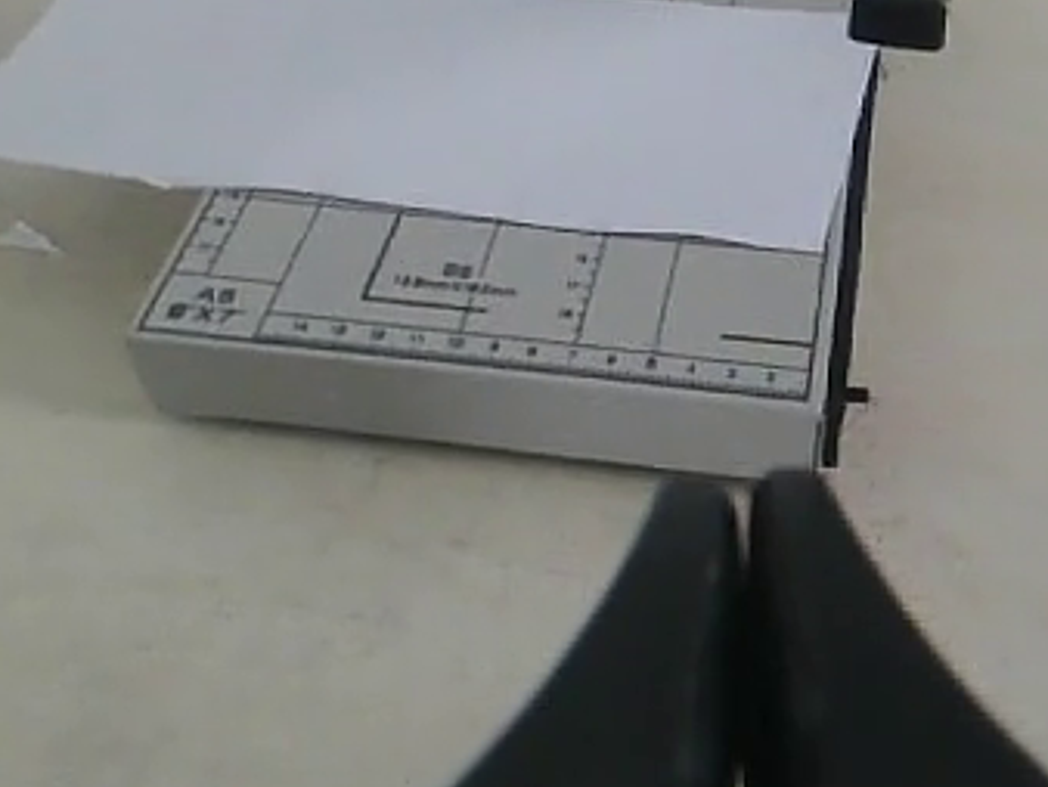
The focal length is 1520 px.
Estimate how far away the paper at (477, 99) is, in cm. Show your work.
Physical size ≈ 25.7 cm
Endpoints: (13, 55), (852, 135)
Size in pixels = √((852 - 13)² + (135 - 55)²) = 843 px
Distance from the camera = focal length · physical size / size in pixels = 1520 · 25.7 / 843 = 46.3 cm
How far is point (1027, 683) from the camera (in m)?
0.361
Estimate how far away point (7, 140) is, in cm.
43.9
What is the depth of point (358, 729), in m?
0.352
